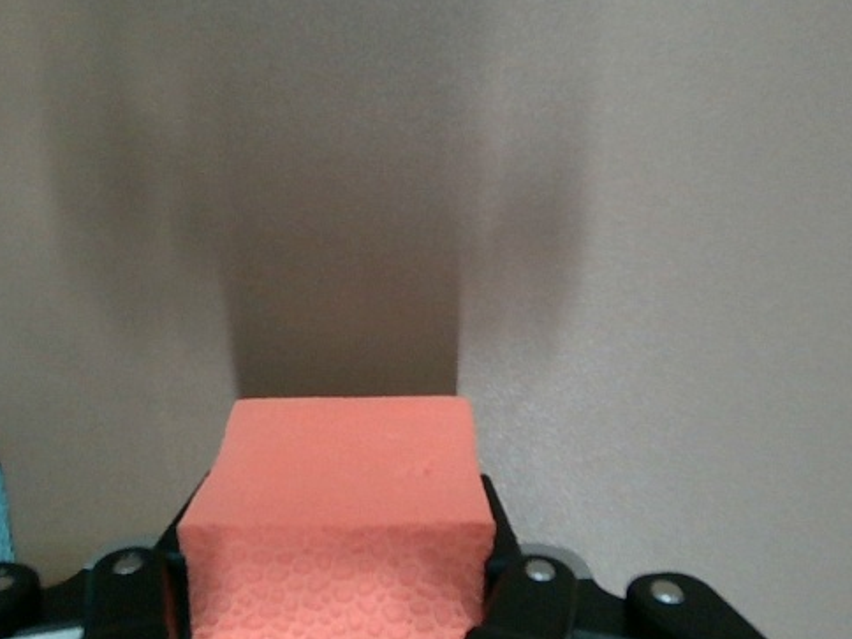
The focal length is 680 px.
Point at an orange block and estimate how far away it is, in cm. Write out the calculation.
Position in the image: (335, 532)
Edges: (180, 541), (492, 541)
Size in the image = 492 - 180 = 312 px
Real size: about 5.6 cm
Distance from the camera = focal length * real size / size in the image = 680 * 5.6 / 312 = 12.2 cm
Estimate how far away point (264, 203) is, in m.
0.187
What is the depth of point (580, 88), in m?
0.175
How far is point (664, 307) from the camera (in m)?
0.185
